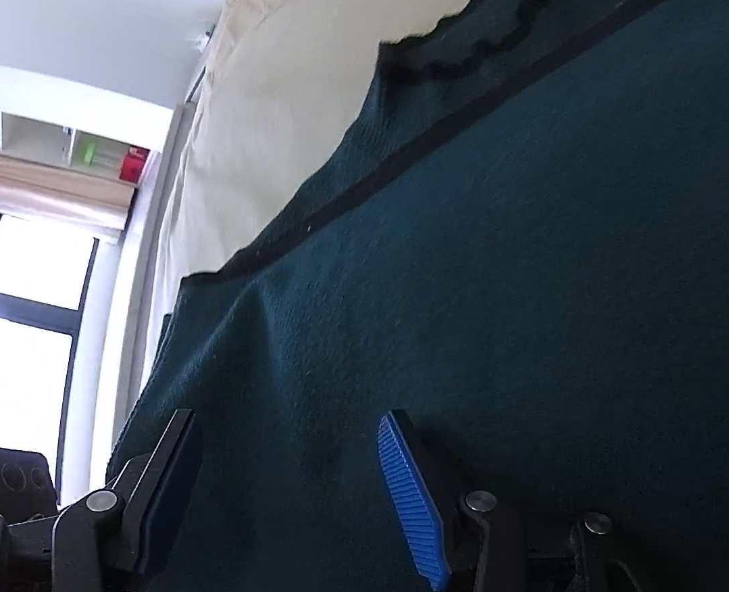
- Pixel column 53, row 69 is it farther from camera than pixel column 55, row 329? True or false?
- False
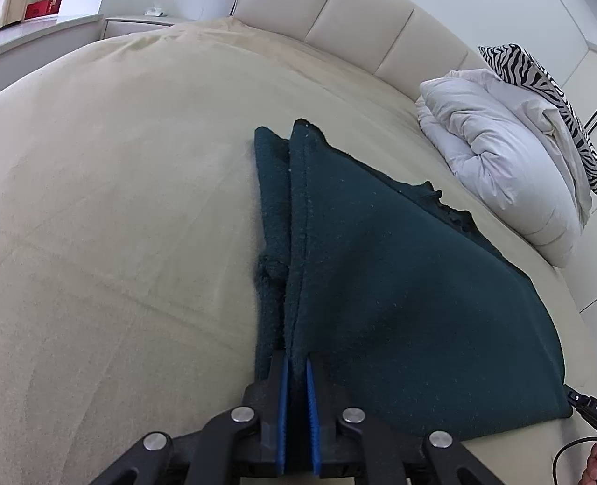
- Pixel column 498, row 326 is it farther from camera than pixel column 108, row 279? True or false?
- True
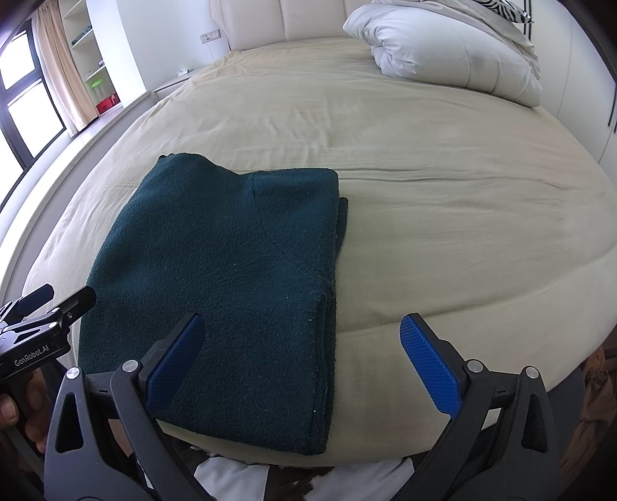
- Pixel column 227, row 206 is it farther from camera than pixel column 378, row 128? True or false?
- False
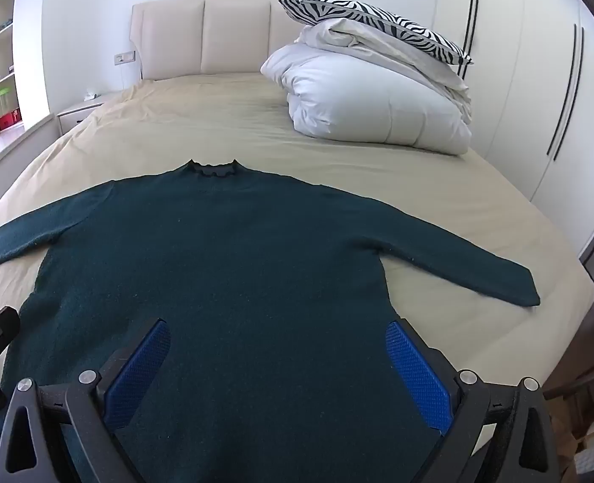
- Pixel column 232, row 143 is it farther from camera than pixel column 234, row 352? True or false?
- True
